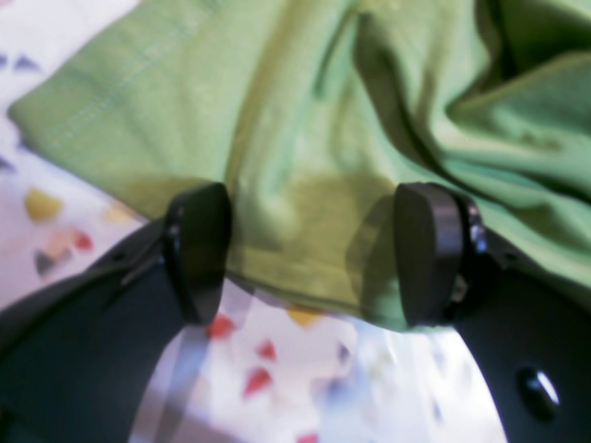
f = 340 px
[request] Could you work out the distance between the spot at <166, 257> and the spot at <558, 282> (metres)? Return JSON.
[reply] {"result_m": 0.082}
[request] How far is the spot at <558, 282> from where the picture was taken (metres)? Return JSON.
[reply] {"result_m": 0.060}
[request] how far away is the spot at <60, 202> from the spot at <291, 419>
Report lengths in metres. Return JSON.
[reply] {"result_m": 0.105}
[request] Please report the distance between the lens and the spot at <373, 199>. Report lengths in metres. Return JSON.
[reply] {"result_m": 0.105}
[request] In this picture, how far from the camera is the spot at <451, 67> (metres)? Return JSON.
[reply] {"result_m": 0.107}
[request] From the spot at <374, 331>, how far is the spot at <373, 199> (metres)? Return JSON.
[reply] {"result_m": 0.047}
